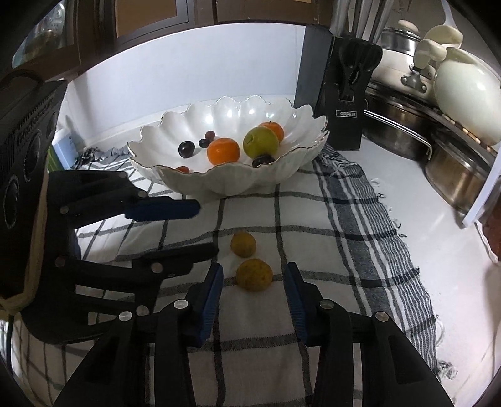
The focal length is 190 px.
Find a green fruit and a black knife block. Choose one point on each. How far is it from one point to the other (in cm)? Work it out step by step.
Green fruit: pixel (260, 141), depth: about 23.8 cm
Black knife block: pixel (336, 67), depth: about 19.9 cm
Offset in the image plane: about 16.4 cm
Depth offset = 23.8 - 19.9 = 3.9 cm
Total distance = sqrt(offset in the image plane^2 + depth offset^2) = sqrt(16.4^2 + 3.9^2) = 16.9 cm
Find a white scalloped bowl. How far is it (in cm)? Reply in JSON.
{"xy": [155, 157], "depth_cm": 26.4}
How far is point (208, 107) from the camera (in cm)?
33.9
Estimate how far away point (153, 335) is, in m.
0.061
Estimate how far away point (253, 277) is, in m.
0.138
